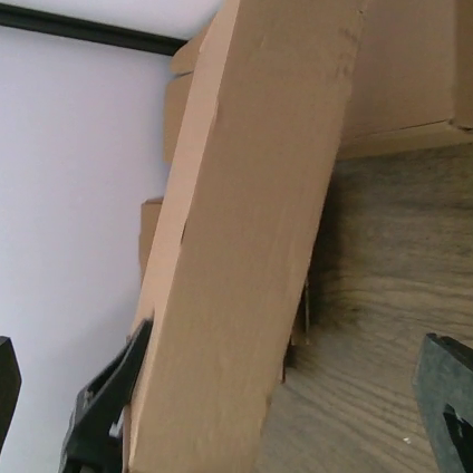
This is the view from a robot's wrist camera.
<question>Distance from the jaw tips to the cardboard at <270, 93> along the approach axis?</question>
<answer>Roughly 0.126 m.</answer>
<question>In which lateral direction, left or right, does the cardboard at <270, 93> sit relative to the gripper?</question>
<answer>Right.</answer>
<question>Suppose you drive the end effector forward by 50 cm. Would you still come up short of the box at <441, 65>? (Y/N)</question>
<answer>N.</answer>
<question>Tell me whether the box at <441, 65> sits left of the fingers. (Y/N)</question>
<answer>N.</answer>
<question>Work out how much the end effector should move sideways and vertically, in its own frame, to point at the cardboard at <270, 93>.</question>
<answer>Right by 0.024 m, up by 0.034 m.</answer>
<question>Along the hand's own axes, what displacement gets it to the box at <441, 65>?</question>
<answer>Right by 0.148 m, up by 0.035 m, forward by 0.227 m.</answer>
